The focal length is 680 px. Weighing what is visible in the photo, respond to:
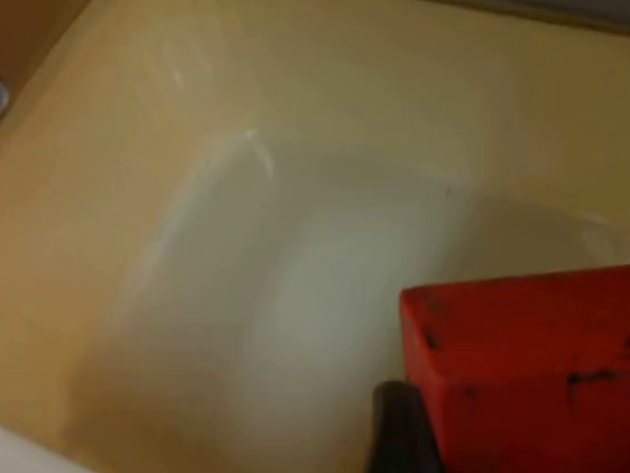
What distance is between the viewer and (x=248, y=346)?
14.20 inches

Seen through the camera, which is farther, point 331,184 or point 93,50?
point 331,184

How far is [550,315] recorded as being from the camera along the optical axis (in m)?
0.109

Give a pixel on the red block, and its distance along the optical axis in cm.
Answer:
[547, 376], 9.3 cm

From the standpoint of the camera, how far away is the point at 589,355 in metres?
0.096

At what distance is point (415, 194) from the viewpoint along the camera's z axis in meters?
0.393

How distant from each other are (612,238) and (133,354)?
26.1 cm

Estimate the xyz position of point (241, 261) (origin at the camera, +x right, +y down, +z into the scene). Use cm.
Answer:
(-4.1, 1.4, 38.3)

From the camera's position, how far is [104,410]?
0.350 metres

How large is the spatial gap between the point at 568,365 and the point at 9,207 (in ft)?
0.847

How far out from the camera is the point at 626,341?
0.324 feet

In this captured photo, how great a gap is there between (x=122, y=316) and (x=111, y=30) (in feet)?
0.493

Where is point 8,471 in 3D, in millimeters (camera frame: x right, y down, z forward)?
(-92, 70, 205)

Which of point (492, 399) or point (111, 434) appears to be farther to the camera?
point (111, 434)

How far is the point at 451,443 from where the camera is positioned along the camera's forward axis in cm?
9.4

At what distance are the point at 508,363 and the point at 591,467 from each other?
18 mm

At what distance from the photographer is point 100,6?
308 millimetres

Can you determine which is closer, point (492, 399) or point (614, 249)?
point (492, 399)
